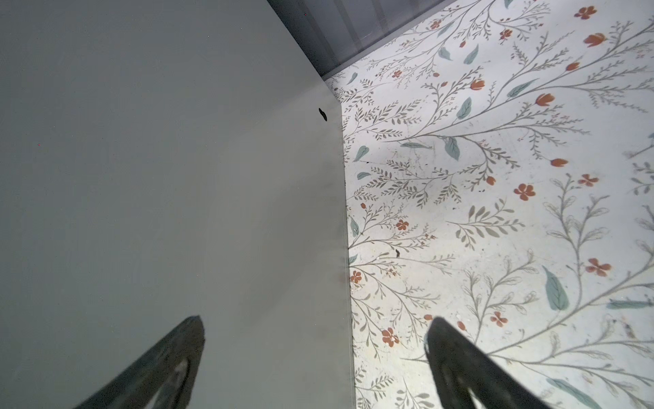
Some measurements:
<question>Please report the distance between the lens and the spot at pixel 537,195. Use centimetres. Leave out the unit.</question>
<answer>23.4</answer>
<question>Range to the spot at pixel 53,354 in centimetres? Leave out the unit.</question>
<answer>9.2</answer>
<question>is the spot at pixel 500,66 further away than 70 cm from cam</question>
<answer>No.</answer>
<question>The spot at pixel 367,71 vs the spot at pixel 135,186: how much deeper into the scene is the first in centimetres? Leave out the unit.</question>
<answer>30.7</answer>
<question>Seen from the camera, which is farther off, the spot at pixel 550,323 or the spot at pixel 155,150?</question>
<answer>spot at pixel 550,323</answer>
